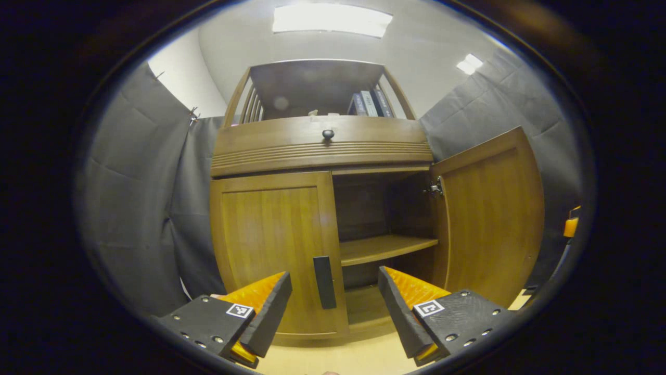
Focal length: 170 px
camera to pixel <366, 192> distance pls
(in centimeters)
55.6

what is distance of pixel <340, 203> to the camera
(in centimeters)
53.4

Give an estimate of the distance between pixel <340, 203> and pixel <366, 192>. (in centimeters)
9.9

